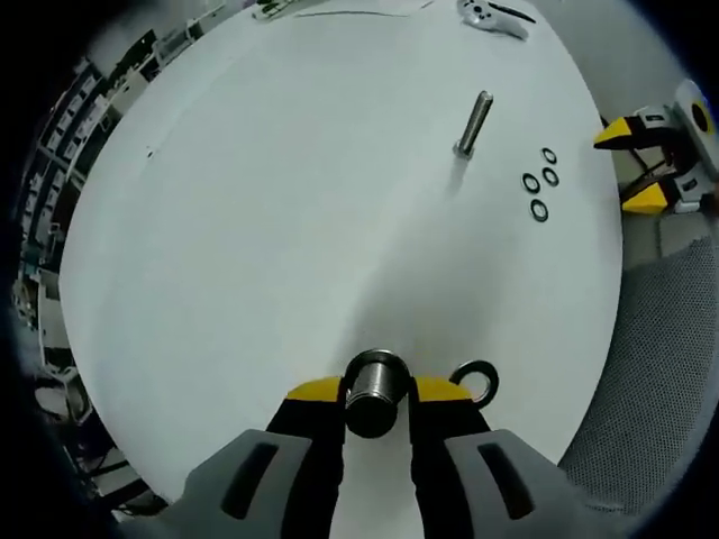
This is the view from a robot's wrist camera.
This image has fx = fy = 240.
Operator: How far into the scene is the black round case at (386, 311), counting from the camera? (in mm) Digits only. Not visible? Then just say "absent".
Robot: absent
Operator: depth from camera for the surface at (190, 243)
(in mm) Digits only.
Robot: 163
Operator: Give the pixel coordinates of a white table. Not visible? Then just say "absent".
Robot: (247, 225)
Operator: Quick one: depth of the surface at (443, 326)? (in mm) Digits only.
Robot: 141
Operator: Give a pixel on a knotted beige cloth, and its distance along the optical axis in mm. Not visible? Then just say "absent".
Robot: absent
